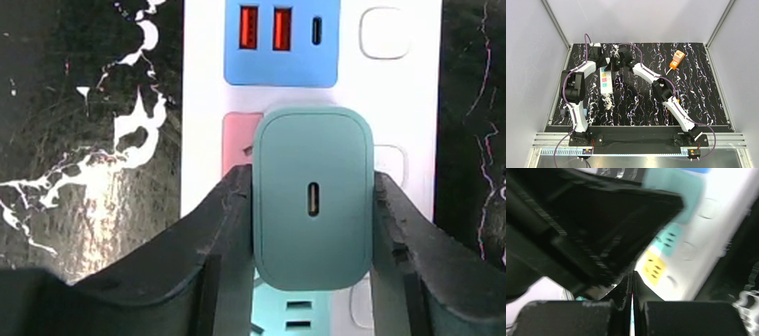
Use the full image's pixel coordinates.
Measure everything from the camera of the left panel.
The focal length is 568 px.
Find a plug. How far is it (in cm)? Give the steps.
Position in the image: (312, 235)
Edge pixels: (313, 108), (313, 290)
Size in the image = 290 - 108 = 182 px
Physical size ≈ 4.5 cm
Depth = focal length * physical size / size in the image = 568 * 4.5 / 182 = 14.0 cm
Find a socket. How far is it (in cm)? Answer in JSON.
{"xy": [402, 104], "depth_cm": 17.4}
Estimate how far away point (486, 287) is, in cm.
7.6
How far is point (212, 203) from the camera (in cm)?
11.6
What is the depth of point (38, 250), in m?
0.19
